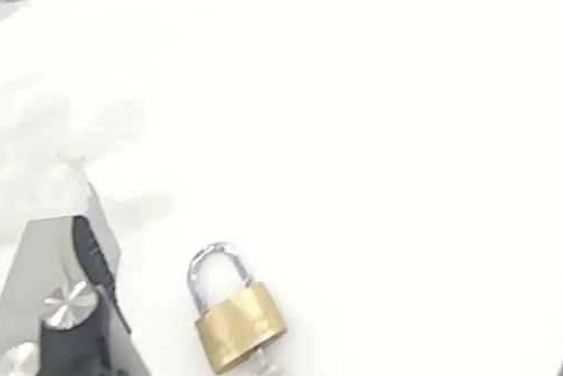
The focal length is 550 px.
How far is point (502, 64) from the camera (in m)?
0.40
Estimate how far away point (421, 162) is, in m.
0.37
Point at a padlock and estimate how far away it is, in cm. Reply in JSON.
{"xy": [246, 323], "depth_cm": 30.6}
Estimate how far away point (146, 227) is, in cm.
37.2
